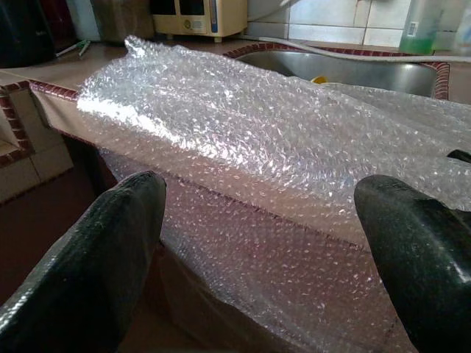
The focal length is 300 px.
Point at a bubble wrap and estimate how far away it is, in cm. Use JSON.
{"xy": [285, 145], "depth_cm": 25.8}
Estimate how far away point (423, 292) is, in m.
0.065
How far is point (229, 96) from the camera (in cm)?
31.6
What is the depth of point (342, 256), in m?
0.256
